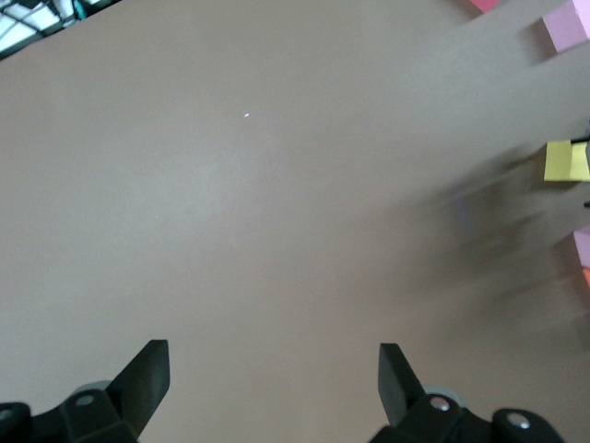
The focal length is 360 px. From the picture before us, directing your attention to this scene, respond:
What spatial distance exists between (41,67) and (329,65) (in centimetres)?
47.8

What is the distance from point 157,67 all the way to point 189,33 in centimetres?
7.6

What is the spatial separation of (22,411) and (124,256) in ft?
1.922

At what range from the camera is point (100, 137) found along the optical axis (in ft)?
1.987

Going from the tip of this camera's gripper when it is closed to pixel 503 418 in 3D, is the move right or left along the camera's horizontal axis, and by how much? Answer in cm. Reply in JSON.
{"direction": "right", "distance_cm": 6.7}

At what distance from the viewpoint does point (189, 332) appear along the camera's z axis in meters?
0.659

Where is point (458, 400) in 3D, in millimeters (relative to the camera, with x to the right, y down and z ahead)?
(297, 321, 653)

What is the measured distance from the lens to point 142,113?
59.5cm

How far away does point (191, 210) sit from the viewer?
61.9 cm

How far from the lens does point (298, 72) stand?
1.874 ft

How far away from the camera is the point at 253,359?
26.03 inches

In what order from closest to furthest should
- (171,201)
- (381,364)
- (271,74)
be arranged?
(381,364) → (271,74) → (171,201)

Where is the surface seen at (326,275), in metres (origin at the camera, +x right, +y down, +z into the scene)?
(0.051, 0.087, 0.626)

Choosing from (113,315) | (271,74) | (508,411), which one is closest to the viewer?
(508,411)

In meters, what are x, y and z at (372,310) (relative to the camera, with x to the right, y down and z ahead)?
(0.133, 0.150, 0.633)

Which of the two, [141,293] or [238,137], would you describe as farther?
[141,293]

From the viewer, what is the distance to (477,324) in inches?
24.68

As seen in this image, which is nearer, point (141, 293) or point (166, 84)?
point (166, 84)

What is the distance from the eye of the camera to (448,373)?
0.645 metres

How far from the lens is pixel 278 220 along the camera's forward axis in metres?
0.614

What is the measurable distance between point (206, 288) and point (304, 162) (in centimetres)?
28.2

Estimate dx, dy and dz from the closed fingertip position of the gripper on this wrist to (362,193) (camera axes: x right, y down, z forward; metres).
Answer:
(0.119, -0.116, 0.434)

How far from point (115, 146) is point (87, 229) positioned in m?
0.159

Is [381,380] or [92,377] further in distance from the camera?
[92,377]

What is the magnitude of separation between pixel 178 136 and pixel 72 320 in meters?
0.404

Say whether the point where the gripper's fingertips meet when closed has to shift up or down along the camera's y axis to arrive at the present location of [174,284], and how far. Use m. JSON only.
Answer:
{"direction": "down", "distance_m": 0.044}

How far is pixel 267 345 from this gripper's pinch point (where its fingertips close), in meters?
0.517
